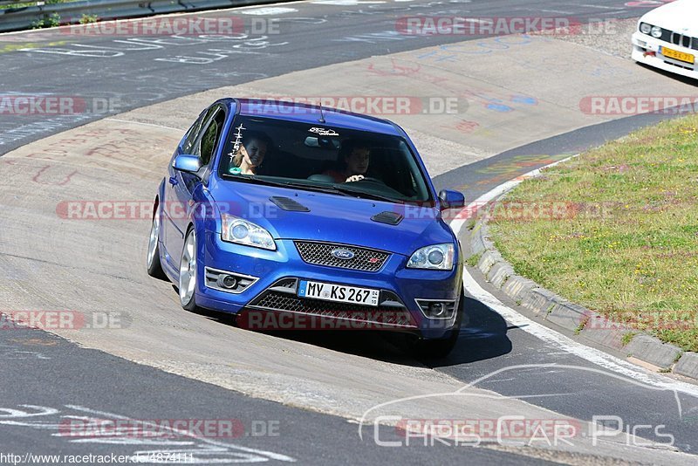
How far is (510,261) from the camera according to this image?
23359 millimetres

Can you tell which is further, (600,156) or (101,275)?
(600,156)

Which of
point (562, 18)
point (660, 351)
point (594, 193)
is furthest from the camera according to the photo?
point (562, 18)

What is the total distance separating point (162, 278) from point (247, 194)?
130 inches

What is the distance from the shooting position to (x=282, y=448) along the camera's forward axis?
10703 mm

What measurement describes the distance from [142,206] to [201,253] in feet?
34.8

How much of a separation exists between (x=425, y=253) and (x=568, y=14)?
4344 cm

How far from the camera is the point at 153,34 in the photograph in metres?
50.9

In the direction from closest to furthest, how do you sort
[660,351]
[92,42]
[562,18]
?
[660,351] → [92,42] → [562,18]

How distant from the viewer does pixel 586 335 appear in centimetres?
1919

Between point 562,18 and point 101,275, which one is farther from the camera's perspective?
point 562,18

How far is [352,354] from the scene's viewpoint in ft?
54.0

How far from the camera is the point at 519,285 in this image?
21.9 m

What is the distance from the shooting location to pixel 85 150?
31.1 metres

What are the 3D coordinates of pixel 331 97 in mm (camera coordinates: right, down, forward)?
(-302, -2406, 40719)

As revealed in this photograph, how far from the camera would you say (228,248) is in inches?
629

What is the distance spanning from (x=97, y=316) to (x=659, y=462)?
491 centimetres

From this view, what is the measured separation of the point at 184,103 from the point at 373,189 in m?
20.5

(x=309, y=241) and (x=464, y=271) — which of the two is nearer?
(x=309, y=241)

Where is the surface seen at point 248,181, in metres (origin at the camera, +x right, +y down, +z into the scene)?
(-0.77, -0.40, 17.56)

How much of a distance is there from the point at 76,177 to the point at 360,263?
1252 cm

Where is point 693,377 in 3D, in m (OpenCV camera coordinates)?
(2.52, 1.06, 16.80)

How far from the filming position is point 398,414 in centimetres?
1237
